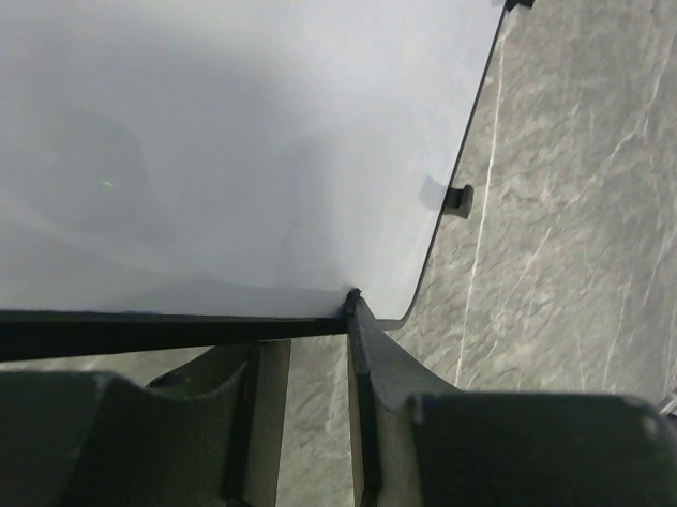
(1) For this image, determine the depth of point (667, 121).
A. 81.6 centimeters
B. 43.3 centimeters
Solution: B
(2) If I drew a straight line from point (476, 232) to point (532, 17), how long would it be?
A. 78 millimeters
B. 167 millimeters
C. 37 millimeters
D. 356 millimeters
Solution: B
